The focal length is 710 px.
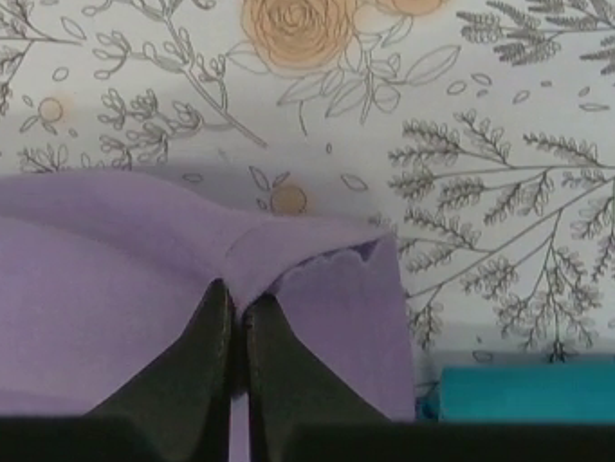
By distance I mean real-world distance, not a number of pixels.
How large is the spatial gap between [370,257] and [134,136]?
0.10 m

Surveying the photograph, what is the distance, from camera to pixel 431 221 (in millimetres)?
252

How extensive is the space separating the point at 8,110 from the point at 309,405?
213mm

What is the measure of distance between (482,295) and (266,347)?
166 millimetres

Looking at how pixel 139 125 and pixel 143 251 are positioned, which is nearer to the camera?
pixel 143 251

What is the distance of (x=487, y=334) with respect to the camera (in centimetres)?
25.7

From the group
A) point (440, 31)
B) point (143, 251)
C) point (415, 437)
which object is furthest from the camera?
point (440, 31)

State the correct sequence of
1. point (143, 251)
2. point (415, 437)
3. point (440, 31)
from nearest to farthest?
point (415, 437)
point (143, 251)
point (440, 31)

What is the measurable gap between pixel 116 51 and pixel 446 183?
0.13 meters

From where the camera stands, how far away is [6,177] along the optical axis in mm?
249

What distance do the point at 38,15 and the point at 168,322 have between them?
12.3cm

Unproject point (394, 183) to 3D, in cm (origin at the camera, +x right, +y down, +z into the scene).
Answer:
(3.0, -1.7, 25.0)

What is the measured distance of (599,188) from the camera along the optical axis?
0.25 meters

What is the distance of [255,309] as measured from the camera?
124 mm

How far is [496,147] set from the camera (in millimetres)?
247

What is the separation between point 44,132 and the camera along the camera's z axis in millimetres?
254

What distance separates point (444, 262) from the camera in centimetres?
25.4

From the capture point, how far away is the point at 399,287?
24.8 cm

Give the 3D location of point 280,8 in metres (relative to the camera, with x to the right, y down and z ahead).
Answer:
(-0.009, -0.077, 0.243)

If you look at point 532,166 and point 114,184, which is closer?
point 114,184

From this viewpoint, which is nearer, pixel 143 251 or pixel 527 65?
pixel 143 251

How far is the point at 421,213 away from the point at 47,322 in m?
0.13

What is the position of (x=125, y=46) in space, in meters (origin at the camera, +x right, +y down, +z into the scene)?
(-0.065, -0.066, 0.247)
